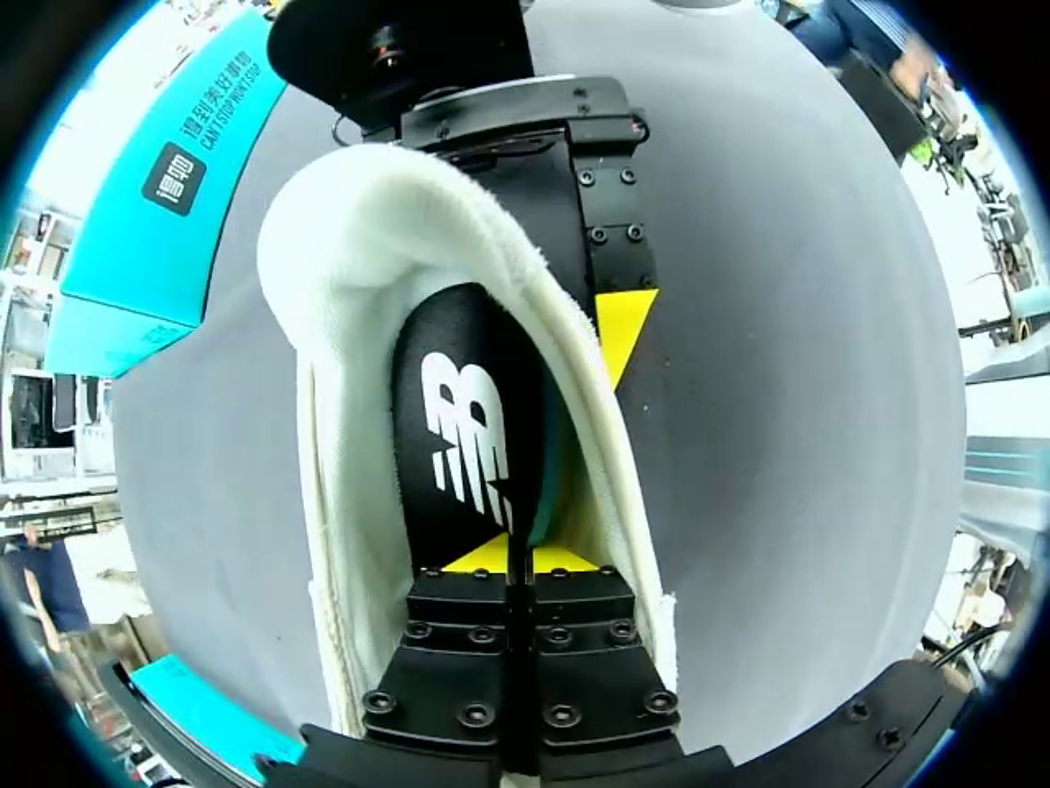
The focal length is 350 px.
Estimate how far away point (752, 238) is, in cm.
13.9
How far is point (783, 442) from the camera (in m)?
0.13
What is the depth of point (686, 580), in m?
0.14
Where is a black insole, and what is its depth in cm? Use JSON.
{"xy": [468, 368], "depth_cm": 10.5}
